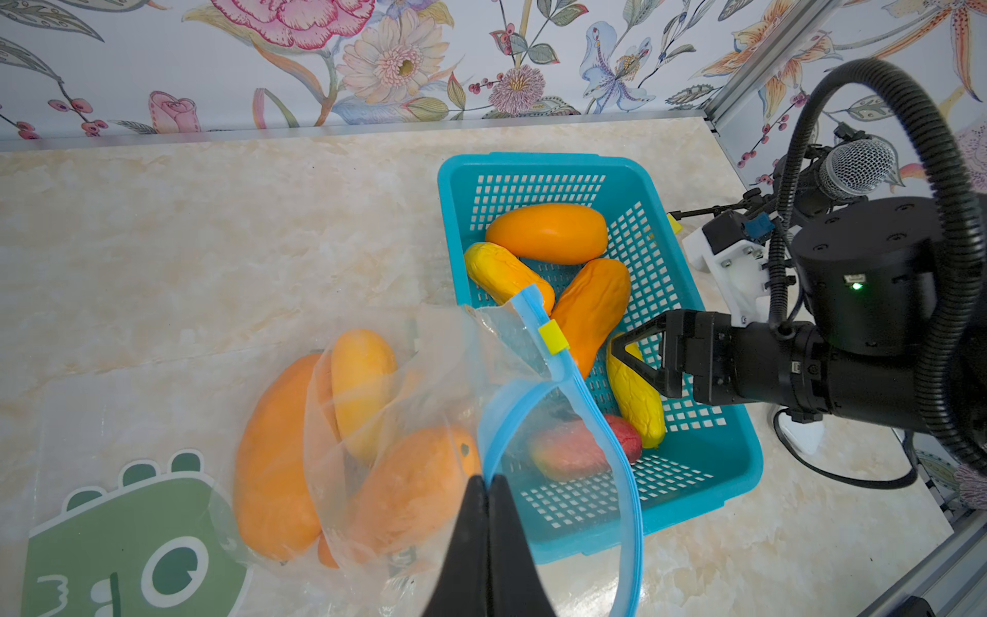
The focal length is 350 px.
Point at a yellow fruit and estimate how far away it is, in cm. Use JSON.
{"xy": [639, 401], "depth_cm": 37.4}
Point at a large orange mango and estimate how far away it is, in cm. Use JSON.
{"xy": [546, 232], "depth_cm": 39.1}
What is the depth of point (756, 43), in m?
0.614
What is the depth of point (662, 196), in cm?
57.3
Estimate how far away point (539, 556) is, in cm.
23.8
